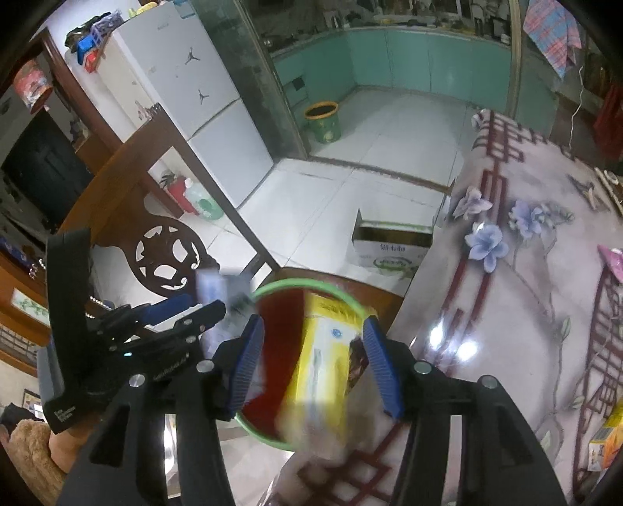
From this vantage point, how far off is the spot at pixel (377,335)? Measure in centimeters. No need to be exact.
10

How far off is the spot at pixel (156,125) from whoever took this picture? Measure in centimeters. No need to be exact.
33

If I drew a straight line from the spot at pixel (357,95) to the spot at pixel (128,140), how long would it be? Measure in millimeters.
2405

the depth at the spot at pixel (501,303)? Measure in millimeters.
191

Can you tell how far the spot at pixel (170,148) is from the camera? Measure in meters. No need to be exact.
0.38

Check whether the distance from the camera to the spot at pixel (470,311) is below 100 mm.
no

